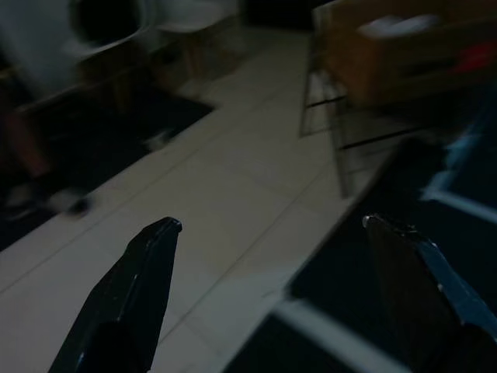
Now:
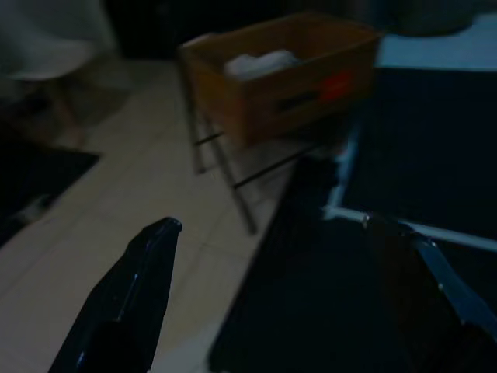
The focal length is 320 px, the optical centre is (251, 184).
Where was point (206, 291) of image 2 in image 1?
[295, 236]
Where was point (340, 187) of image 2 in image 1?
[449, 173]
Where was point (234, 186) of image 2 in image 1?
[339, 149]
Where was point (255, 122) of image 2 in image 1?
[383, 82]
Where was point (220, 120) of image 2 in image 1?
[346, 78]
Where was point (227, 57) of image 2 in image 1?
[363, 21]
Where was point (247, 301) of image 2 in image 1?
[332, 253]
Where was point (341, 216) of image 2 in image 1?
[439, 200]
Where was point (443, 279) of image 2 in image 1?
on the gripper
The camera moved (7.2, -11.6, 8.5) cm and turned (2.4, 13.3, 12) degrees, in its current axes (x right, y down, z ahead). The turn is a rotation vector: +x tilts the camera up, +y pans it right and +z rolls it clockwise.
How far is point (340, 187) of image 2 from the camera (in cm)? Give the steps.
Match in image 1: (449, 173)
Lens distortion: small
With the camera's turn undone = (449, 173) rotated by (-2.4, -13.3, -12) degrees = (353, 157)
Shift in y = 157 − 187 = -30 px
Pixels from centre = 157 − 184 = -27 px
Depth = (focal length × move down − pixels from centre × move ahead) / shift = (320 × (-11.6) − (-27) × 8.5) / (-30) = (-3712 − (-229.5)) / (-30) = -3482.5 / (-30) = 116.1 cm
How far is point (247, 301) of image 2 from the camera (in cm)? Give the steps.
Match in image 1: (332, 253)
Lens distortion: small
With the camera's turn undone = (332, 253) rotated by (-2.4, -13.3, -12) degrees = (270, 254)
Shift in y = 254 − 301 = -47 px
Pixels from centre = 254 − 184 = 70 px
Depth = (focal length × move down − pixels from centre × move ahead) / shift = (320 × (-11.6) − 70 × 8.5) / (-47) = (-3712 − 595) / (-47) = -4307 / (-47) = 91.6 cm
